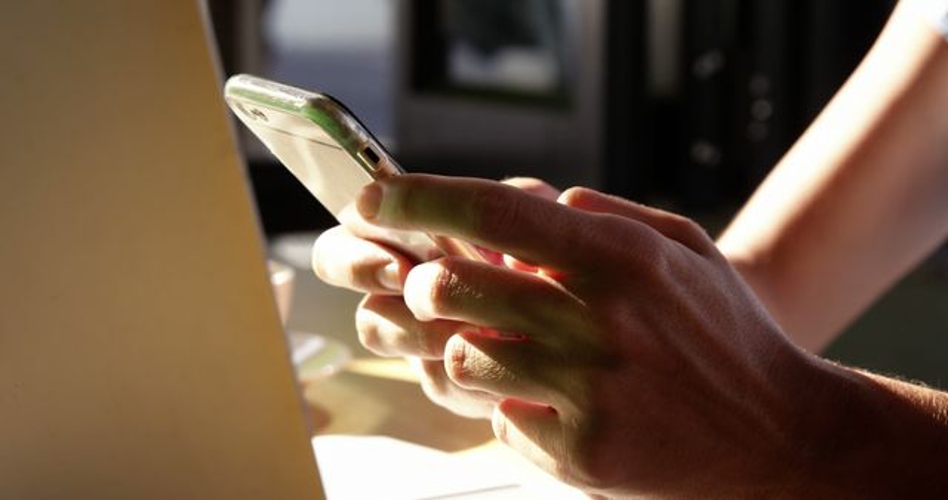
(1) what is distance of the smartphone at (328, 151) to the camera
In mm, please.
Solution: about 647mm
